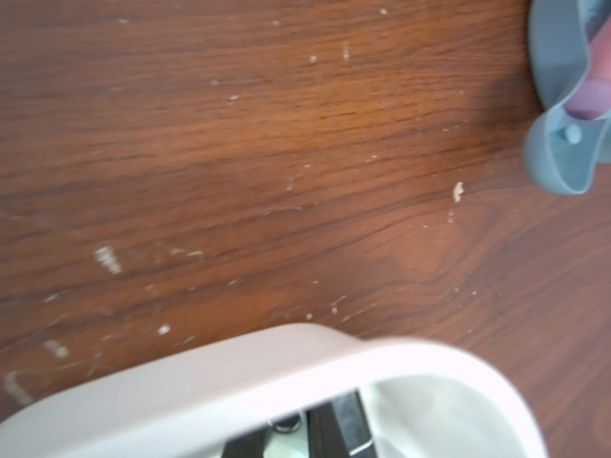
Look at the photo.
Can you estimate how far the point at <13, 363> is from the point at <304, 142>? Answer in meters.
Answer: 0.120
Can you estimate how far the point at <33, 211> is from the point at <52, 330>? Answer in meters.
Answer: 0.035
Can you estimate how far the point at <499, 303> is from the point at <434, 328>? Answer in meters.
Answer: 0.051
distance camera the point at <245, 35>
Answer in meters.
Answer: 0.101
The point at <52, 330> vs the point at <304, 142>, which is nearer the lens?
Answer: point at <52, 330>
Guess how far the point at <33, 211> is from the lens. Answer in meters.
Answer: 0.073
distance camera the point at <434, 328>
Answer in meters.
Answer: 0.135
